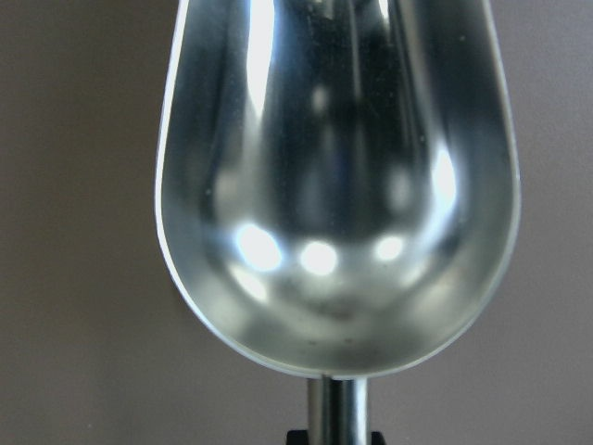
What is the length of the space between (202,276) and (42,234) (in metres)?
0.07

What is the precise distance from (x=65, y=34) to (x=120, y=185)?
5.0 centimetres

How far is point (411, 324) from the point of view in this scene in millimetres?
117

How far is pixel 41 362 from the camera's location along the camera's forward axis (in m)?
0.17

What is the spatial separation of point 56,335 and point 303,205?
115 millimetres

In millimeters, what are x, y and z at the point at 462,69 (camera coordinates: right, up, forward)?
(50, 46, 130)

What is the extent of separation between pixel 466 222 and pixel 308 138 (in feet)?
0.17

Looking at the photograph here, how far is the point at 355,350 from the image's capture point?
0.11 metres

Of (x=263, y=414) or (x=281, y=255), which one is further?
(x=263, y=414)

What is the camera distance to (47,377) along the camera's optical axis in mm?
172

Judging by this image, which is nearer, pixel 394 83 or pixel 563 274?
pixel 394 83

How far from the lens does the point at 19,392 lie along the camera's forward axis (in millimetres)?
173

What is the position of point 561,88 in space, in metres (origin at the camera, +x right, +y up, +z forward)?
(0.097, 0.048, 0.156)

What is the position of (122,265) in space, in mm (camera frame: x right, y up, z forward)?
(-65, -17, 160)

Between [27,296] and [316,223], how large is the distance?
0.379 feet

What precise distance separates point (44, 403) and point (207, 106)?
14.4 cm

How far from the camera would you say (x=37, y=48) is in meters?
0.13

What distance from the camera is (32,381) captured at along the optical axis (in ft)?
0.56

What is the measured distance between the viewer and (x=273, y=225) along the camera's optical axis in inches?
4.92

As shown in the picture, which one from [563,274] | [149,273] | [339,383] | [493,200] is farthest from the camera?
[563,274]

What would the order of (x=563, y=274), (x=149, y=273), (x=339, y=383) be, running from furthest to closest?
(x=563, y=274)
(x=149, y=273)
(x=339, y=383)

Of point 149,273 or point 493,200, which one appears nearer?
point 493,200

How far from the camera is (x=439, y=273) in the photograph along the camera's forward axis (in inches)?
4.86
